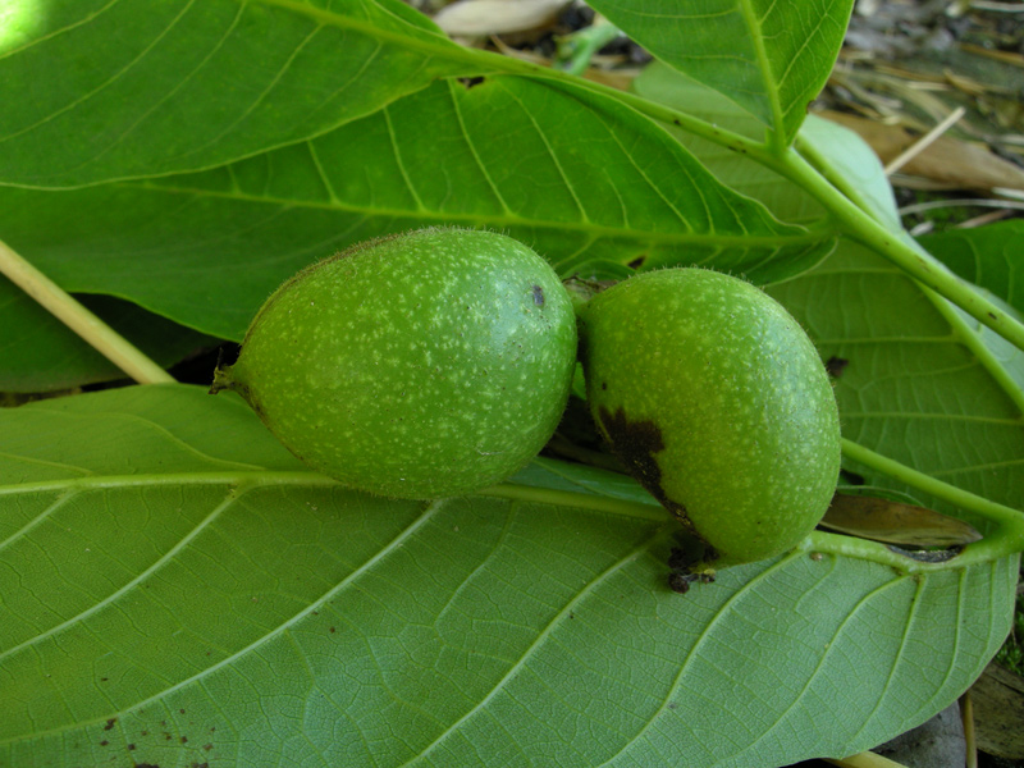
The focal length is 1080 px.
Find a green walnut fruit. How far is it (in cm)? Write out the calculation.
Position in the image: (414, 362)
Edge pixels: (211, 388), (575, 339)
Size in pixels = sqrt((575 - 211)^2 + (388 - 339)^2) = 367 px
Physical size: about 4.2 cm
Depth = focal length * physical size / size in pixels = 1080 * 4.2 / 367 = 12.4 cm
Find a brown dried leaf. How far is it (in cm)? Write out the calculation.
Position in the image: (896, 522)
Edge pixels: (826, 512), (981, 536)
Size in pixels = sqrt((981 - 826)^2 + (536 - 512)^2) = 157 px
Physical size: about 2.2 cm
Depth = focal length * physical size / size in pixels = 1080 * 2.2 / 157 = 15.1 cm
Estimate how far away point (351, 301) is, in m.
0.123
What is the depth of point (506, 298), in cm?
12.5
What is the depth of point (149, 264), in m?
0.168
